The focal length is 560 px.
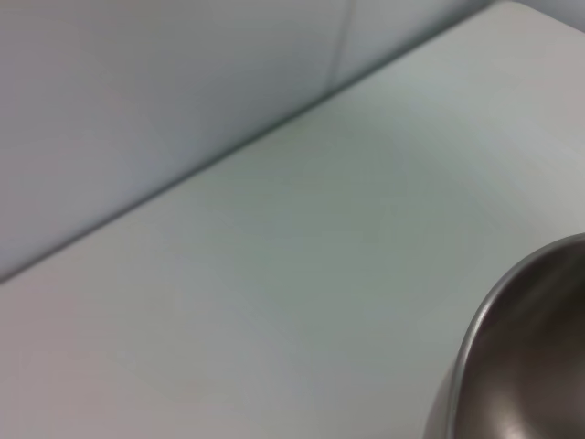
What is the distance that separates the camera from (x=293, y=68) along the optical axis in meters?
0.41

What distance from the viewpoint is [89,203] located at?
34.8 cm

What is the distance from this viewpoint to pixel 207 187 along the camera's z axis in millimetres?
412

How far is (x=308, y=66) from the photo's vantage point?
1.385 feet

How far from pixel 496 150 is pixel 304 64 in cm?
19.5

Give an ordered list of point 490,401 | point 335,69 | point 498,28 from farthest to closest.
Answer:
point 498,28 → point 335,69 → point 490,401

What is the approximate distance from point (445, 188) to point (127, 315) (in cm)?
26.4

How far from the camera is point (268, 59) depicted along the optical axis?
381mm

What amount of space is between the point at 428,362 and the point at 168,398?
154 mm

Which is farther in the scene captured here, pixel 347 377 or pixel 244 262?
pixel 244 262

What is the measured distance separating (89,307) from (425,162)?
11.36 inches

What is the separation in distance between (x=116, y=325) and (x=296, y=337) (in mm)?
106

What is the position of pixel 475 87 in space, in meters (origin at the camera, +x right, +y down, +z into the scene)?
(0.188, -0.134, 0.557)

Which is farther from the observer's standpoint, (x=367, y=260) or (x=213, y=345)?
(x=367, y=260)

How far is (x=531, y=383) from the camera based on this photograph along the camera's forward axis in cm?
30.6

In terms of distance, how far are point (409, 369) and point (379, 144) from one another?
21.0cm

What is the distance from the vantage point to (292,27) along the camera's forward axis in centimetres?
37.8

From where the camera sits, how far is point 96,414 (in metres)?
0.29

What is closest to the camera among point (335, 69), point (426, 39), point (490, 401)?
point (490, 401)

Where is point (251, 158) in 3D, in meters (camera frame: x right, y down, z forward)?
(-0.027, -0.050, 0.441)

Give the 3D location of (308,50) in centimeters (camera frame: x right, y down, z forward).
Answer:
(1.6, -12.5, 40.9)

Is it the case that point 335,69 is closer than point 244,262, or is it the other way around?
point 244,262

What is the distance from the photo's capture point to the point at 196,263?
36.5cm
